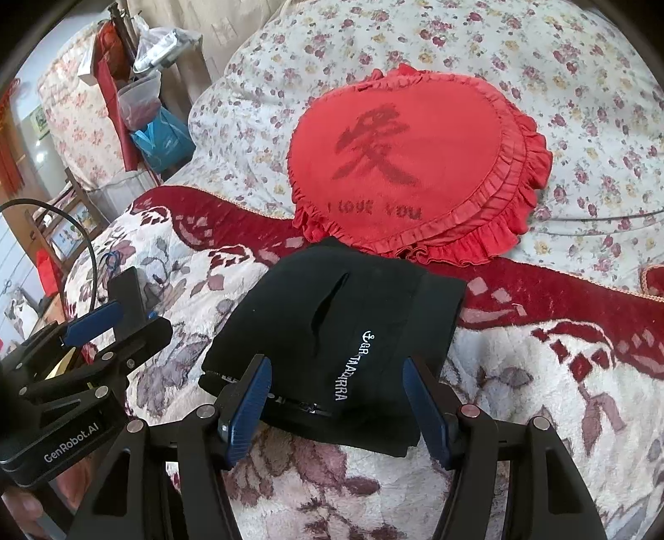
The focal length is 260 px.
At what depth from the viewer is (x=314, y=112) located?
0.386m

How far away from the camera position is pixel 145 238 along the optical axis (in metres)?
0.441

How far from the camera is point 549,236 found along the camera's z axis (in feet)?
0.999

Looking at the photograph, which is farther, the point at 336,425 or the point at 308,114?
the point at 308,114

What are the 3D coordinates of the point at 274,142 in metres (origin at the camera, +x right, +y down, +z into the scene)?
(-0.131, -0.296, 0.534)

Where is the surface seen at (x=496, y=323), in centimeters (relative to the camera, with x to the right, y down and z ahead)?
(15.9, 4.8, 20.9)

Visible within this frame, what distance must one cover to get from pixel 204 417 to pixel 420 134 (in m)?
0.347

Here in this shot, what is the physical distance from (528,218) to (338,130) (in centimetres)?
31.9

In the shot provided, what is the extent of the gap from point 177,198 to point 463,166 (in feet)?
1.924

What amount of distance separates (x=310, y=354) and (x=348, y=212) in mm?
212

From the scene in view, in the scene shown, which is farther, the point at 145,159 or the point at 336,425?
the point at 145,159

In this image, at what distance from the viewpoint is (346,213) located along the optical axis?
1.133 feet

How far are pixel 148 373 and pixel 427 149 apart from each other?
0.469 m

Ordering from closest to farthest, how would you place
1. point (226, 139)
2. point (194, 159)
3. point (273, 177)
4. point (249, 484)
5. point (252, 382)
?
point (252, 382)
point (249, 484)
point (273, 177)
point (226, 139)
point (194, 159)

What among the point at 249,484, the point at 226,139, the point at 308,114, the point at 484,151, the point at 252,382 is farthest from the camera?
the point at 226,139

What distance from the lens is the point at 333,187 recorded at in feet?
1.140

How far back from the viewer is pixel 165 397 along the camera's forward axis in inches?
9.17

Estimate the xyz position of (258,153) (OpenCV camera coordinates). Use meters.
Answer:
(-0.174, -0.281, 0.555)

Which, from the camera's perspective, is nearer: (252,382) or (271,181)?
(252,382)

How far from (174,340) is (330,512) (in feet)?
0.939

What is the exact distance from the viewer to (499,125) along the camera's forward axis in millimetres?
245

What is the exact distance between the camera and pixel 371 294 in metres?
0.210

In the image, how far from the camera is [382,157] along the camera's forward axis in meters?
0.309
